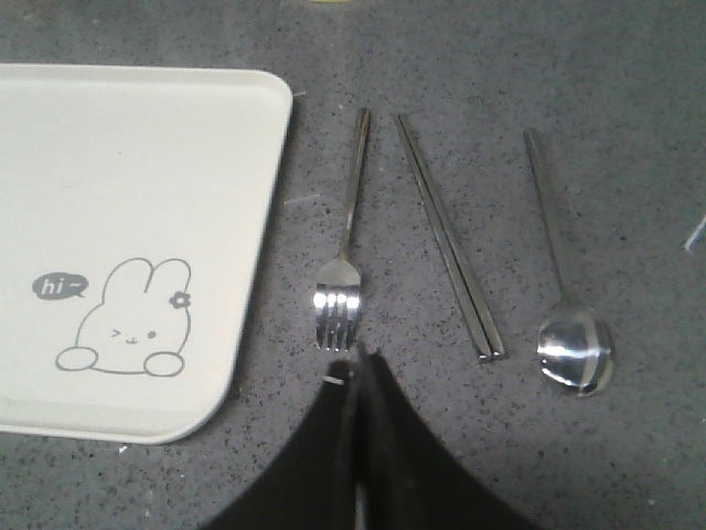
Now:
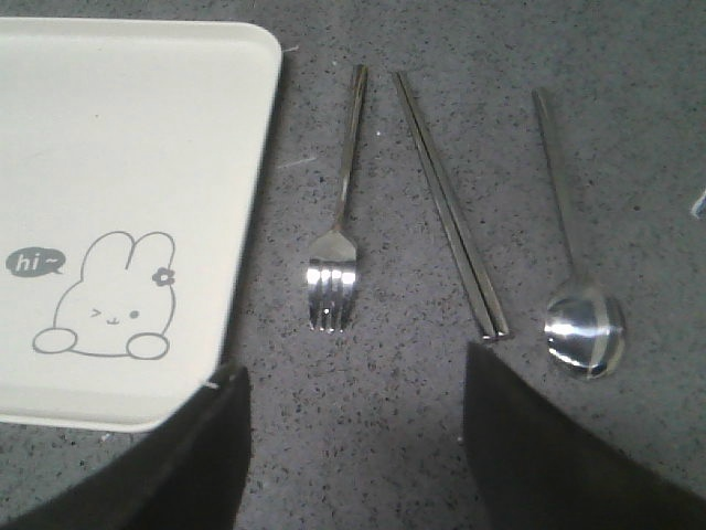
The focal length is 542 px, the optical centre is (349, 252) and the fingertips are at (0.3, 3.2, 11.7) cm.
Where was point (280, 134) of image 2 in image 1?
[290, 170]
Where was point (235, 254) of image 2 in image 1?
[247, 279]
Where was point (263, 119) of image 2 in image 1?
[274, 157]
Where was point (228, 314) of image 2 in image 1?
[241, 334]
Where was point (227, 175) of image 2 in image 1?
[240, 207]
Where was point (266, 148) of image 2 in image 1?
[277, 183]
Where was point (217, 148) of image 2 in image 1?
[231, 183]
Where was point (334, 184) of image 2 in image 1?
[339, 215]
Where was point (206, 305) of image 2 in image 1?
[220, 326]
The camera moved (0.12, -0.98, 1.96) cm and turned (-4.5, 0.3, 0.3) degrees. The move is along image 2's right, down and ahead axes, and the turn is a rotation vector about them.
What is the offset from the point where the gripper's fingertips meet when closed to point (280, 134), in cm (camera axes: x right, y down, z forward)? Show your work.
In image 1: (290, 170)
Lens distortion: small
Corrected for the turn = (290, 170) rotated by (4.5, -0.3, -0.3) degrees = (286, 126)
Disparity in y = 126 − 134 = -8 px, too small to triangulate
Estimated depth ≈ 33.2 cm
Right of the camera = (x − centre x) × depth / focal length = (280 − 349) × 33.2 / 542 = -4.2 cm
Down from the camera = (y − centre y) × depth / focal length = (134 − 252) × 33.2 / 542 = -7.2 cm
Offset = (right, down, depth) − fingertips = (-4.2, -7.2, 33.2) − (0.3, 3.2, 11.7) = (-4.5, -10.4, 21.5) cm
Between the fingers? no
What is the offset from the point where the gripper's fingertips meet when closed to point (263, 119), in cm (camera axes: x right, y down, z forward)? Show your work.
In image 1: (274, 157)
Lens distortion: small
Corrected for the turn = (274, 157) rotated by (4.5, -0.3, -0.3) degrees = (269, 113)
Disparity in x = 269 − 263 = 6 px, too small to triangulate
Estimated depth ≈ 32.2 cm
Right of the camera = (x − centre x) × depth / focal length = (263 − 349) × 32.2 / 542 = -5.1 cm
Down from the camera = (y − centre y) × depth / focal length = (119 − 252) × 32.2 / 542 = -7.9 cm
Offset = (right, down, depth) − fingertips = (-5.1, -7.9, 32.2) − (0.3, 3.2, 11.7) = (-5.4, -11.1, 20.5) cm
Between the fingers? no
